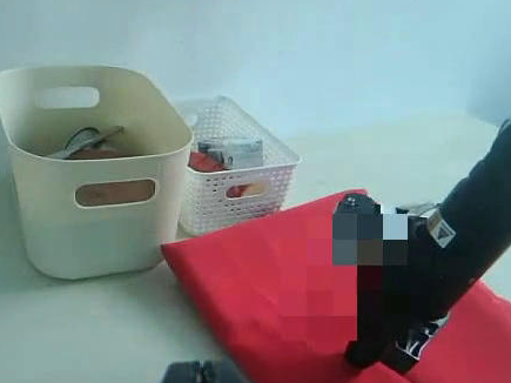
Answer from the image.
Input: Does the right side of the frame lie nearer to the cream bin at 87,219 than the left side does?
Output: No
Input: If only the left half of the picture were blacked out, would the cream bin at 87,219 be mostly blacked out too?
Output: Yes
